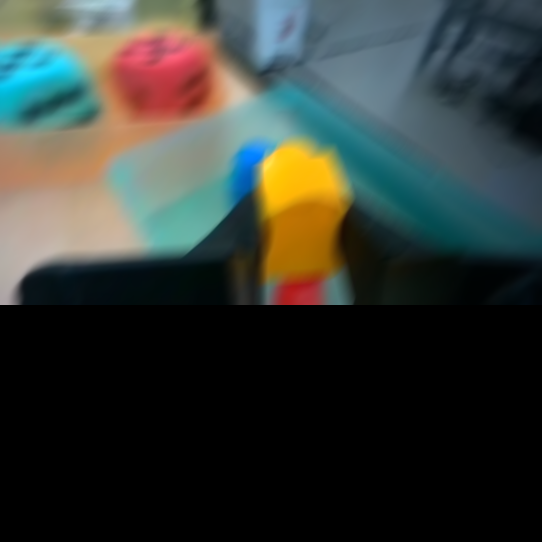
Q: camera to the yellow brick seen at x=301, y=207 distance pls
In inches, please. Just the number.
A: 3.3
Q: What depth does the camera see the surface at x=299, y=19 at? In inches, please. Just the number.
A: 75.9
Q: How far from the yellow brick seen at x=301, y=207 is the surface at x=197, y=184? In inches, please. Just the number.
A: 7.3
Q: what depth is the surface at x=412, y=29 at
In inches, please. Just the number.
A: 119.7
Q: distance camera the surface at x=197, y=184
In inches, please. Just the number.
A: 9.9
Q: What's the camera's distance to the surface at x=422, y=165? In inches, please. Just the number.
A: 8.5
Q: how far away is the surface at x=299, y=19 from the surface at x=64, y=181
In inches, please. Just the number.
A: 78.0
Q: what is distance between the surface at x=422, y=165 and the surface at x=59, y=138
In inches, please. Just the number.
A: 11.2
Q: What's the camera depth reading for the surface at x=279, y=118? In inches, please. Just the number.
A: 11.4
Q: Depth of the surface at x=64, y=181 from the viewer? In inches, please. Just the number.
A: 9.7
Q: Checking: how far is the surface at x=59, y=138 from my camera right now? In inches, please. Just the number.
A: 8.4
